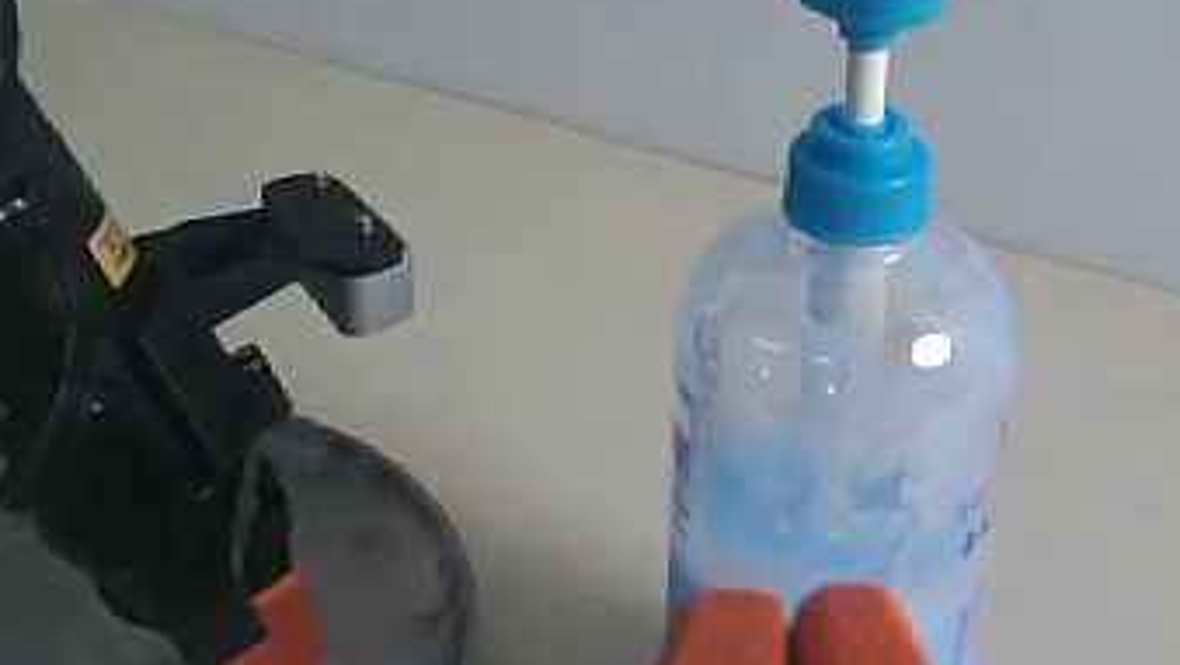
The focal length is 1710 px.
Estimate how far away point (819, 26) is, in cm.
78.6
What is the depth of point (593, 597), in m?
0.583
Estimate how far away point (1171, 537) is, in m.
0.624
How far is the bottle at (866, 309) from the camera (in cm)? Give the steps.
True size ≈ 8.3 cm
Endpoints: (684, 301), (1018, 317)
Size in the image = √((1018 − 684)² + (317 − 301)²) = 334 px
Depth = focal length × true size ÷ size in the image = 1710 × 8.3 ÷ 334 = 42.5 cm
